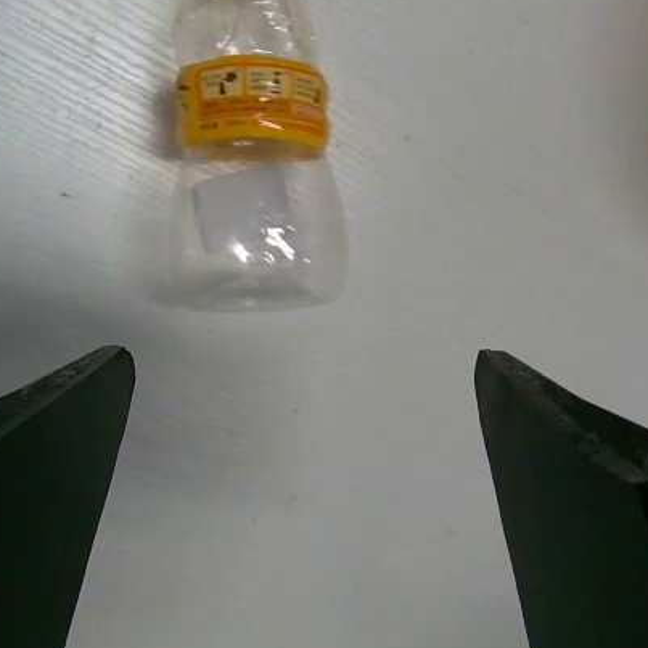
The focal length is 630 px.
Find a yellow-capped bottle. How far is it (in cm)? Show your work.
Position in the image: (259, 230)
Edge pixels: (180, 105), (327, 105)
Size in the image = 327 − 180 = 147 px
Actual size ≈ 5.1 cm
Depth = focal length × actual size ÷ size in the image = 630 × 5.1 ÷ 147 = 21.9 cm
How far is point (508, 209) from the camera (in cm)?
32.4
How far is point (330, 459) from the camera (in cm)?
30.9
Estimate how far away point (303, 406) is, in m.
0.298
